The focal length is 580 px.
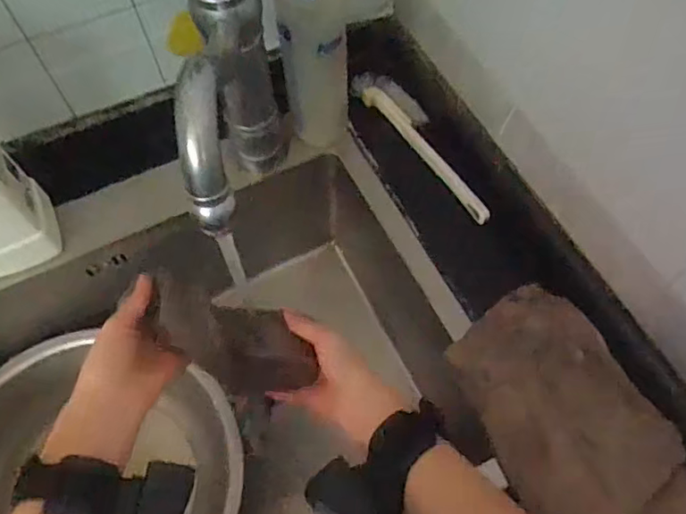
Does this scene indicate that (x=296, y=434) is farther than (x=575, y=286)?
Yes

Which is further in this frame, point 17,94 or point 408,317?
point 408,317

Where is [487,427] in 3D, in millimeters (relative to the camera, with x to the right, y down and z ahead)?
(121, 144, 485)

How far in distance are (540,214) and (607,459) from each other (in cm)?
22.3

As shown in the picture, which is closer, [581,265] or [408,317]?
[581,265]

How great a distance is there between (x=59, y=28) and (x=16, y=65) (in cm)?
5.6

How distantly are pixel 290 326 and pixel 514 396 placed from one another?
0.639 ft

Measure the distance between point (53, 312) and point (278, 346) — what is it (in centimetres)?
32.7

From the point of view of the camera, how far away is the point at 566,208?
0.519 metres

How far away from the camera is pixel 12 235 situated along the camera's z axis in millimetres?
526

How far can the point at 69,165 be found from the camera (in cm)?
60.6

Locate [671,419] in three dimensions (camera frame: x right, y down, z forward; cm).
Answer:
(27.3, 13.5, 47.8)

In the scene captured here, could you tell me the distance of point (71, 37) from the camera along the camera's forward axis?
0.543 meters

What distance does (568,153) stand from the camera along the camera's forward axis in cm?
49.1

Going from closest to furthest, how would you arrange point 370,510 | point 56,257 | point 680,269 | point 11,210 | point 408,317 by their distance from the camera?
point 370,510
point 680,269
point 11,210
point 56,257
point 408,317

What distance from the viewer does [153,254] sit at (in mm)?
647

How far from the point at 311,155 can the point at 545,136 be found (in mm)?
243

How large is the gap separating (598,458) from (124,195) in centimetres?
53.0

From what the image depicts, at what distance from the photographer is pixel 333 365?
1.414 feet

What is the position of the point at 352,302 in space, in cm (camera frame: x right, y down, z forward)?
(1.2, 6.0, 76.6)

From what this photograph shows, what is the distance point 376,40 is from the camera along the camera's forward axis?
712 millimetres

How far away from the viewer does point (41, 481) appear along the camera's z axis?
34.8 centimetres

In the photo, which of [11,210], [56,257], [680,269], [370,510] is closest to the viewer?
[370,510]
